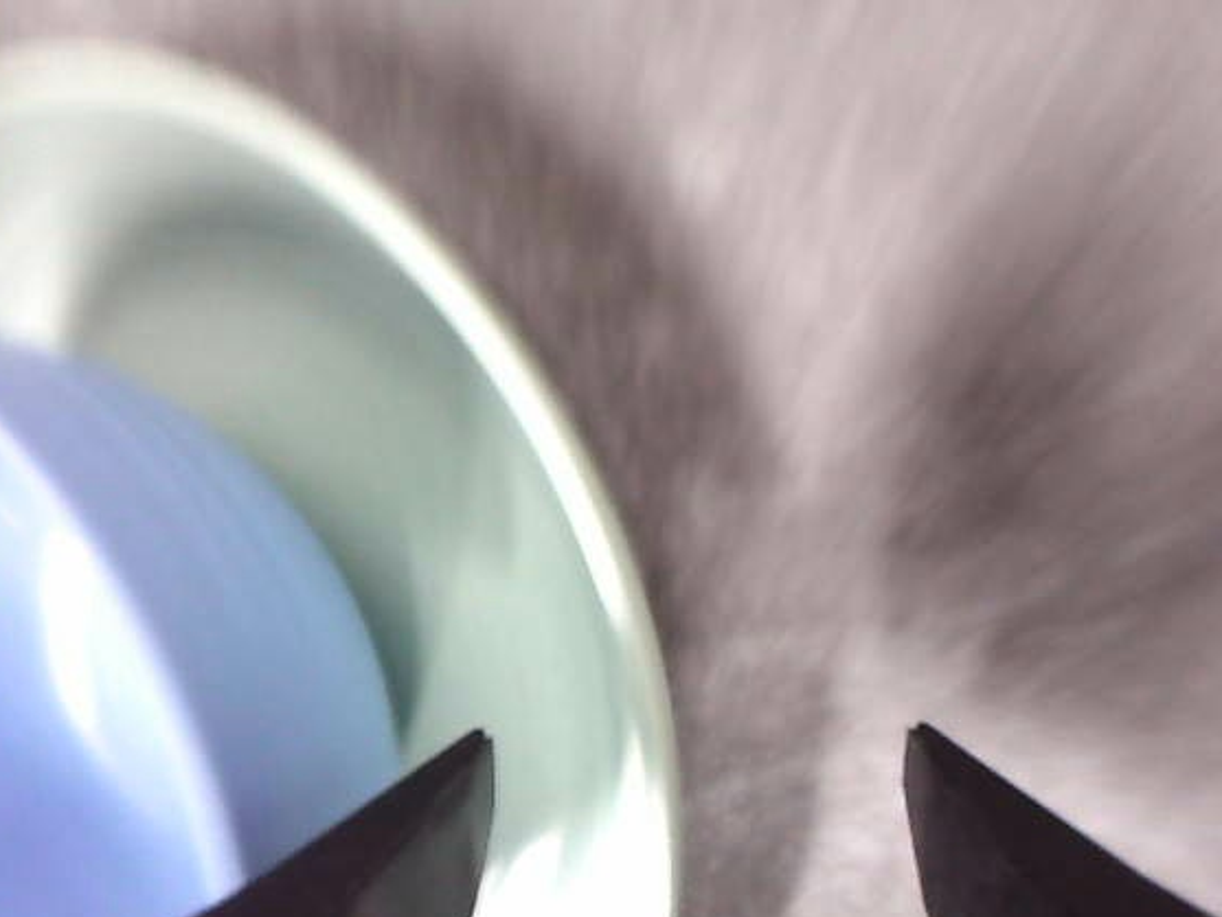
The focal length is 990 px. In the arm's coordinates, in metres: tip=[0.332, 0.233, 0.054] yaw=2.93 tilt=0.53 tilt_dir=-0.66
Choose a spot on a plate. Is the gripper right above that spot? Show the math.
Plate: at (180, 235)
Going straight down, the gripper lands at: (774, 709)
Gap right in the image ≈ -0.107 m
Gap up in the image ≈ 0.069 m
Image right, in the arm's axes = (cos(yaw), sin(yaw)) = (cos(2.93), sin(2.93)) = (-0.978, 0.210)
Image up, in the arm's axes = (-sin(yaw), cos(yaw)) = (-0.210, -0.978)
Move = gap right × image right + gap up × image up = -0.107 × (-0.978, 0.210) + 0.069 × (-0.210, -0.978) = (0.090, -0.090) m
New position = tip + move = (0.332, 0.233) + (0.090, -0.090) = (0.422, 0.143) m
Distance to move = √(0.090² + (-0.090)²) = 0.127 m
Lined up (within 0.02 m)? 0.127 ≥ 0.02, so no
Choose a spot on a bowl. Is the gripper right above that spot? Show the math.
Bowl: at (185, 696)
Going straight down, the gripper lands at: (774, 709)
Gap right in the image ≈ -0.045 m
Gap up in the image ≈ 0.012 m
Image right, in the arm's axes = (cos(yaw), sin(yaw)) = (cos(2.93), sin(2.93)) = (-0.978, 0.210)
Image up, in the arm's axes = (-sin(yaw), cos(yaw)) = (-0.210, -0.978)
Move = gap right × image right + gap up × image up = -0.045 × (-0.978, 0.210) + 0.012 × (-0.210, -0.978) = (0.041, -0.021) m
New position = tip + move = (0.332, 0.233) + (0.041, -0.021) = (0.373, 0.212) m
Distance to move = √(0.041² + (-0.021)²) = 0.046 m
Lined up (within 0.02 m)? 0.046 ≥ 0.02, so no
